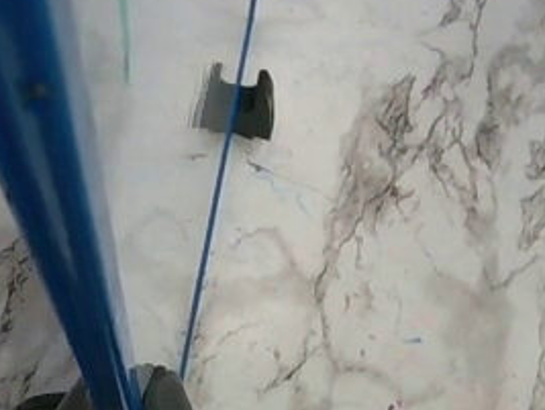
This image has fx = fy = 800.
(1) Distance between the surface at (292, 15) and the surface at (386, 37) please
In centimetres, please. Leave out the unit.
Solution: 5.3
(2) Say the depth of the surface at (19, 180). In centimetres, please. Leave out the unit.
Solution: 6.4
(3) Which of the surface at (511, 309) and the surface at (5, 207) is at the front, depth-wise?
Solution: surface at (5, 207)
(4) The surface at (386, 37) vs the surface at (196, 45): how much deeper into the scene is the first (centimetres)? Leave out the unit.
Solution: 6.4
(5) From this vantage point, how far off is the surface at (292, 15) (centimetres)? Leave out the unit.
Solution: 38.7
(6) depth of the surface at (443, 347)
In centimetres, please. Leave out the unit.
Solution: 36.4
(7) From the surface at (196, 45), how far is the surface at (19, 180) (centimetres)? Leave out the unit.
Solution: 29.2
